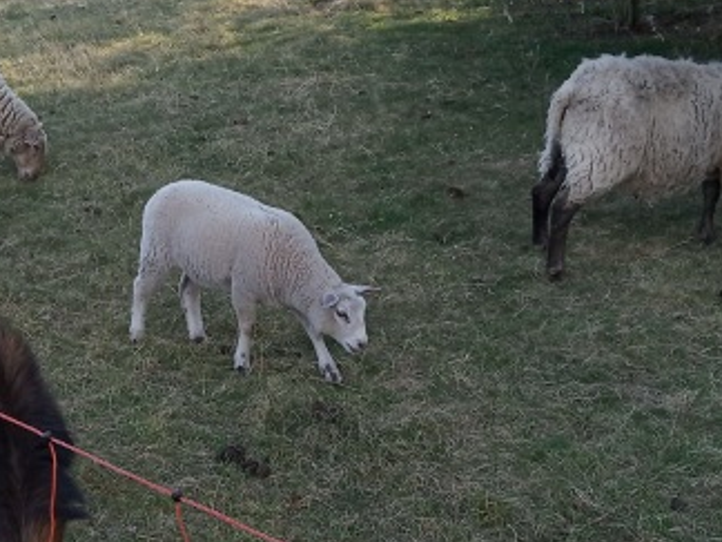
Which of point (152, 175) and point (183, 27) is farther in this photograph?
point (183, 27)

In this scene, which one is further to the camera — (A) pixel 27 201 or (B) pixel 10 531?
(A) pixel 27 201

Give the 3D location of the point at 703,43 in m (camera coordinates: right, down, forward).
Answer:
(3.35, -2.26, 12.13)

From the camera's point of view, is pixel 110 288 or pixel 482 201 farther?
pixel 482 201

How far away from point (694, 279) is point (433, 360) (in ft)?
5.92

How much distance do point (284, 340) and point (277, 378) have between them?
0.56m

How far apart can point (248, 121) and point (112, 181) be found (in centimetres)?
184

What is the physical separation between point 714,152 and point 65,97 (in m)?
6.36

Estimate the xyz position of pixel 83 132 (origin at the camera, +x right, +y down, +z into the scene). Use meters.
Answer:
(-2.42, -1.22, 9.80)

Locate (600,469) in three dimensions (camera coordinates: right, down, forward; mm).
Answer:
(969, 817, 4918)

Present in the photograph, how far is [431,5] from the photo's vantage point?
15.1 m

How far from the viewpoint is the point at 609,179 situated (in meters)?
6.84

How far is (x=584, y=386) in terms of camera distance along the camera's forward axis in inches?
219

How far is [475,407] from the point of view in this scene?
5401mm

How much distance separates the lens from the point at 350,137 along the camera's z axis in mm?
9448

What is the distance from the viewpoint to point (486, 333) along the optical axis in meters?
6.16

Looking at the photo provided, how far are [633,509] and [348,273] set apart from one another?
2684 millimetres

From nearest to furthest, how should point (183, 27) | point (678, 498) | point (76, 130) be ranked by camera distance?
point (678, 498) → point (76, 130) → point (183, 27)

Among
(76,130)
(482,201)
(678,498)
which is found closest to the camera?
(678,498)

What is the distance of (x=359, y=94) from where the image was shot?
10702 millimetres

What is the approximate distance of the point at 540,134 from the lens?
9.46 m

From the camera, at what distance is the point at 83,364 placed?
5.72 metres

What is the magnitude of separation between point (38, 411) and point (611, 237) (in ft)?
16.1
